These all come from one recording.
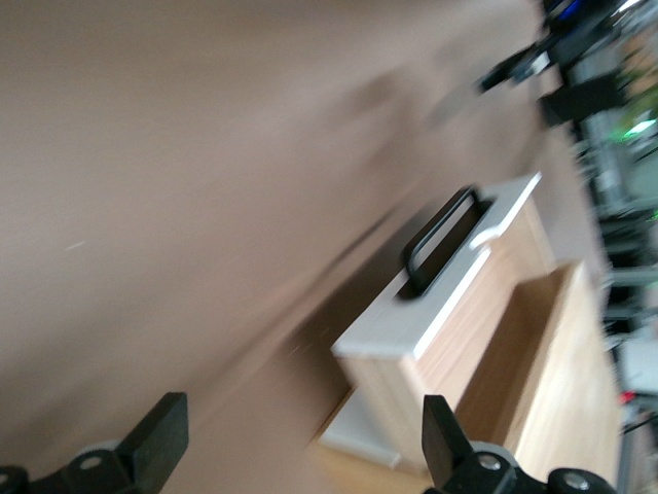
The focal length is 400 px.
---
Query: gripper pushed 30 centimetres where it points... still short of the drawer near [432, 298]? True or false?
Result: False
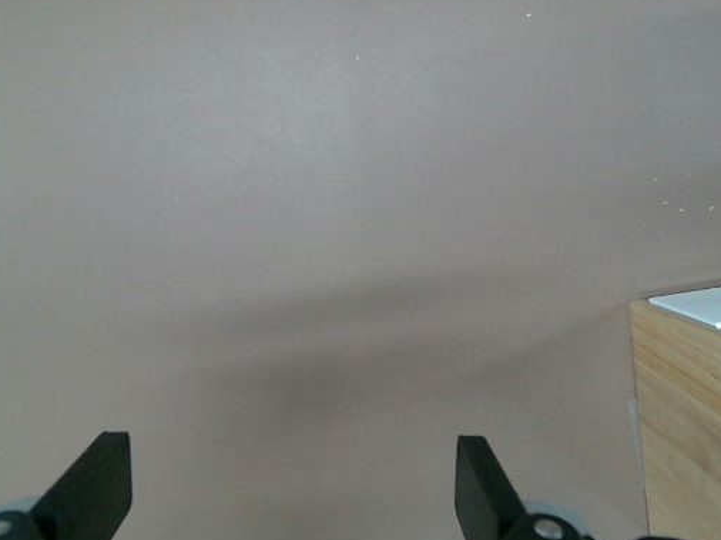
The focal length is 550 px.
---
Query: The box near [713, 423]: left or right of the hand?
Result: Right
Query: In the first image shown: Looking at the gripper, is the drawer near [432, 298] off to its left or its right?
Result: Right
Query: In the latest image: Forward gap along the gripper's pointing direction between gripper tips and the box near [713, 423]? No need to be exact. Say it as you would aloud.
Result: Twenty-seven centimetres
